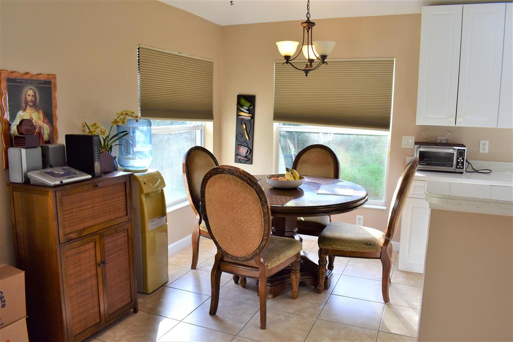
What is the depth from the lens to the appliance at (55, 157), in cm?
252.3
